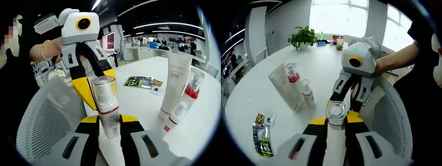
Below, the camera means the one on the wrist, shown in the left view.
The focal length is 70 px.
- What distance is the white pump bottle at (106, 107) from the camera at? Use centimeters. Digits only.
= 8.8
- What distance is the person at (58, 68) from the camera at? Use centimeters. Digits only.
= 72.8
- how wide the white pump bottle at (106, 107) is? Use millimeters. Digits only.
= 28
